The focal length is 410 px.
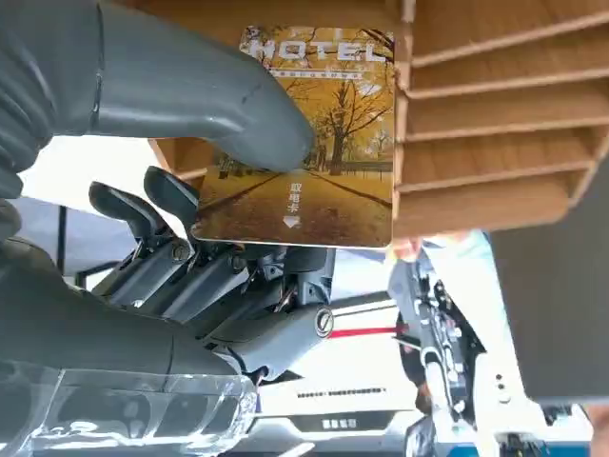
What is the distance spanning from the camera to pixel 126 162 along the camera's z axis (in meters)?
0.402

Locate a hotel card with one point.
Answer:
(326,163)

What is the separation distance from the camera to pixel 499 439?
181.2 cm

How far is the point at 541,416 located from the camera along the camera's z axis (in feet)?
5.705

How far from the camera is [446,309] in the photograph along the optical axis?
6.900ft

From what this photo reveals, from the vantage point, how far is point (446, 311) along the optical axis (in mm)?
2099

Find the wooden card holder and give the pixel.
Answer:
(516, 94)

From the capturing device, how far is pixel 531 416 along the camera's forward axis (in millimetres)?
1751
